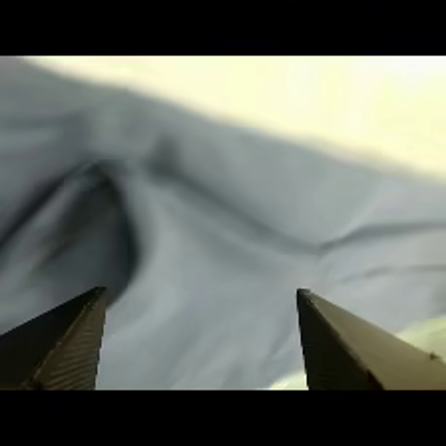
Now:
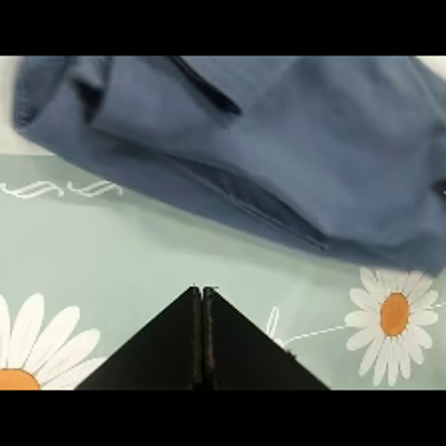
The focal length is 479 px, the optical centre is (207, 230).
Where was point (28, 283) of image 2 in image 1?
out of view
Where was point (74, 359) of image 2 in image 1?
out of view
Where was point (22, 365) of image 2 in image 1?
out of view
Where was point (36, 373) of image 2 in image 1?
out of view
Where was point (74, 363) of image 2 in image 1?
out of view
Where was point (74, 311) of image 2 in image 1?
out of view
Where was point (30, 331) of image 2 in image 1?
out of view
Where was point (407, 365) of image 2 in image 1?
out of view
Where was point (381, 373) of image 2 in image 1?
out of view
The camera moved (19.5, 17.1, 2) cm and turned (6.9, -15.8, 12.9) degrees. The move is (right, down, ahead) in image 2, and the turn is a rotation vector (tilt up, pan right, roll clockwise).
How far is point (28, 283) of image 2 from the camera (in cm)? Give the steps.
Same point in image 1: out of view, so can't triangulate
Depth: about 26.0 cm
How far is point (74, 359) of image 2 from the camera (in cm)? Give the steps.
Same point in image 1: out of view, so can't triangulate
Depth: about 27.4 cm
